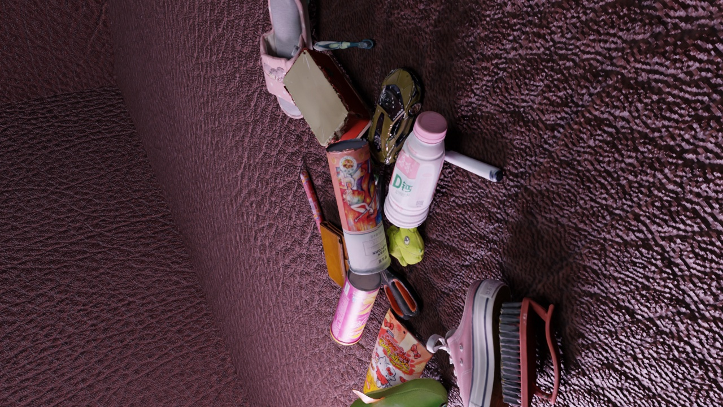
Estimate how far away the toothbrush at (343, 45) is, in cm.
85.9
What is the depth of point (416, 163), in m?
0.681
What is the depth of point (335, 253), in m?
1.069
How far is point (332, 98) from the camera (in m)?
0.830
